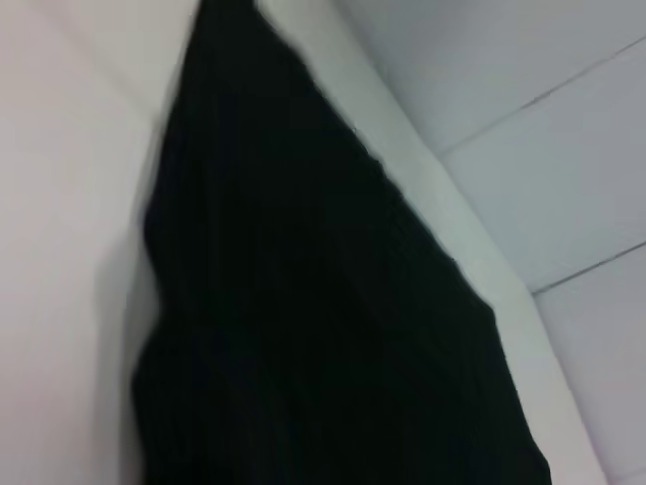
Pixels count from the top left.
When the spot at [105, 22] and the spot at [299, 47] are compared by distance to the camera, the closer is the spot at [105, 22].
Between the spot at [428, 355] and the spot at [620, 327], the greater distance from the camera belongs to the spot at [620, 327].
Measured in 3D, the distance from the spot at [299, 47] to the spot at [628, 346] is 0.771 m.
